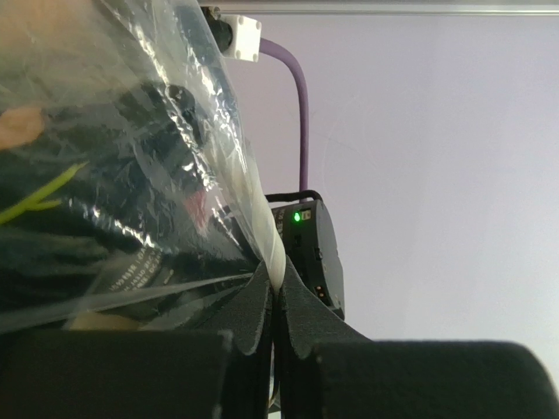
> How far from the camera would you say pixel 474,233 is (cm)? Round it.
72 cm
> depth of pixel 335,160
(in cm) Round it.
71 cm
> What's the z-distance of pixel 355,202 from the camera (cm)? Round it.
72 cm
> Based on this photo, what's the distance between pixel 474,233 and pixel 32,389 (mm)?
792 mm
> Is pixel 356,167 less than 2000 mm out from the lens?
yep
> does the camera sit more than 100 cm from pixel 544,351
nope
